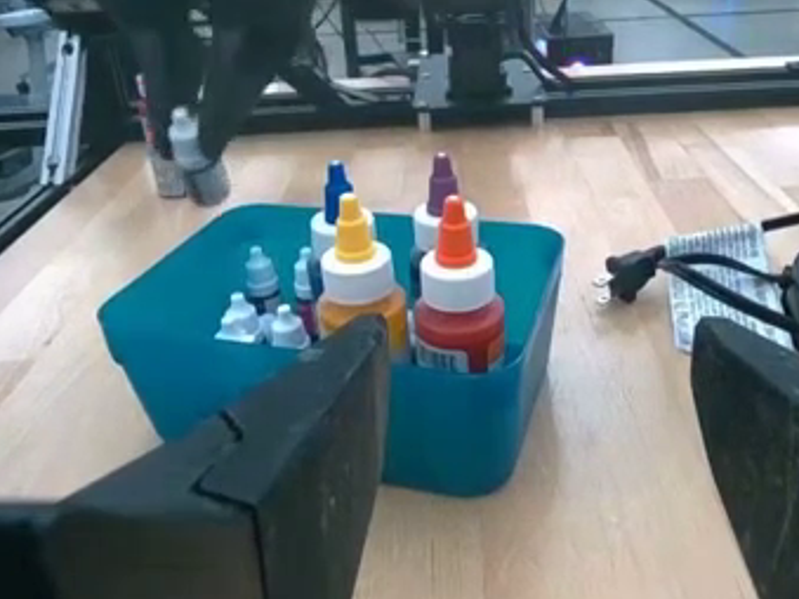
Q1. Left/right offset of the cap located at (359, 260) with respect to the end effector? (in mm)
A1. left: 52 mm

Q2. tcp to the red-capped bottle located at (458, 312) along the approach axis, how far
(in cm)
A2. 15.0 cm

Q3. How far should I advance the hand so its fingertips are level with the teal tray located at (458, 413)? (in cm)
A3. 14.3 cm

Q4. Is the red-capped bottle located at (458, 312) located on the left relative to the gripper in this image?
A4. yes

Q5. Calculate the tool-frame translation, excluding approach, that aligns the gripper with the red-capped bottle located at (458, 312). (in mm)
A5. left: 16 mm and down: 61 mm

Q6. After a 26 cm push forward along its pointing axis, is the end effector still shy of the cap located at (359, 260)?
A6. no

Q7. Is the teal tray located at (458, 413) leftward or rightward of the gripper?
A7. left

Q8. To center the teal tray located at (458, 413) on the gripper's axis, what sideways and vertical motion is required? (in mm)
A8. left: 16 mm and down: 98 mm

